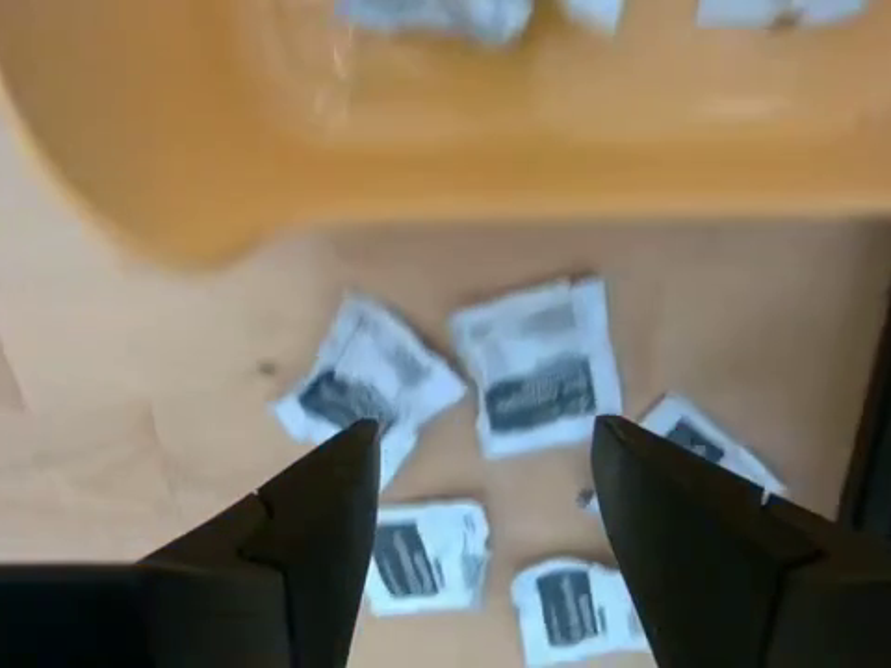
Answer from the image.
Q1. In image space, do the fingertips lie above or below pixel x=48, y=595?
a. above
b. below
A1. a.

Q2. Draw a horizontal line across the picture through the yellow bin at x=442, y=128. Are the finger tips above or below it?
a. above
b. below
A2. b.

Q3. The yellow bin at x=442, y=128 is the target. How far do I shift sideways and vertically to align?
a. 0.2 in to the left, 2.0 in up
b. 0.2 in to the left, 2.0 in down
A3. a.

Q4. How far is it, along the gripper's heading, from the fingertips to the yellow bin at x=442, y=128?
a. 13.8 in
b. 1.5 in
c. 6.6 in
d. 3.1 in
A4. d.

